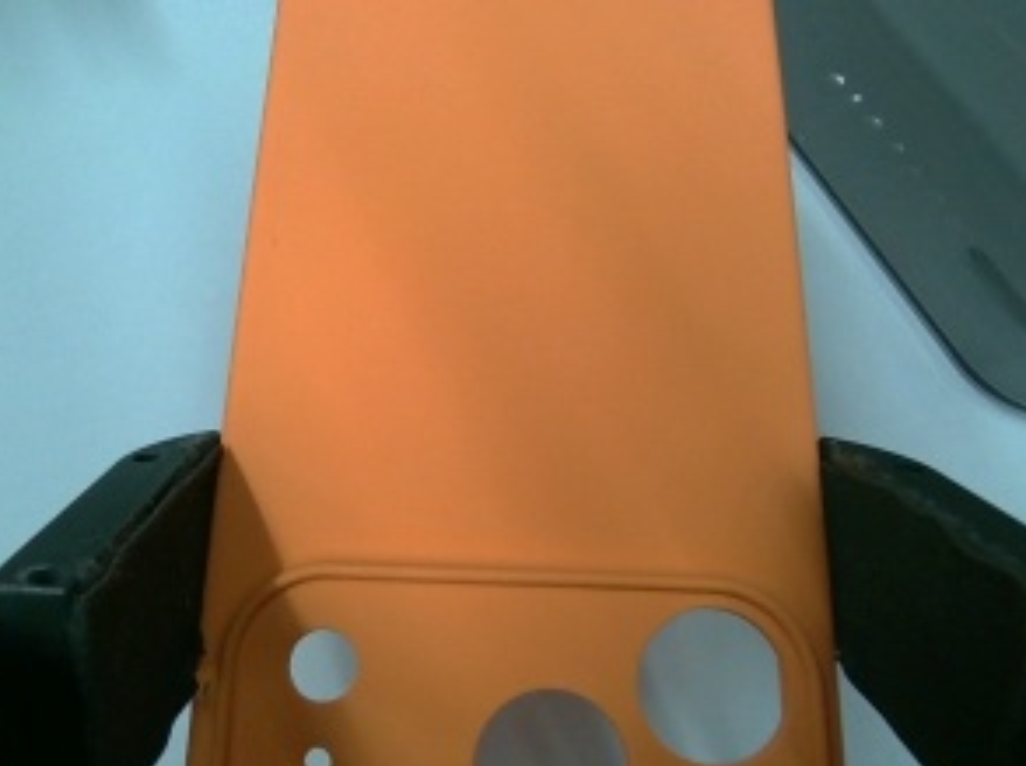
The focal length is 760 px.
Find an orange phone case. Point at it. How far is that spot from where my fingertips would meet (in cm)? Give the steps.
Where the fingertips would meet: at (496, 464), depth ≈ 11.2 cm
Orange phone case: at (523, 463), depth ≈ 8.3 cm
Ahead = object depth − fingertip depth = 8.3 − 11.2 = -2.9 cm
Right of the fingertips ≈ 0.1 cm
Down from the fingertips ≈ -0.2 cm
Total distance = √(ahead² + right² + down²) = √((-2.9)² + 0.1² + (-0.2)²) = 2.9 cm
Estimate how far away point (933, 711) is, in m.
0.067
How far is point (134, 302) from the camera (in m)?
0.169
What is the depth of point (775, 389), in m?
0.085
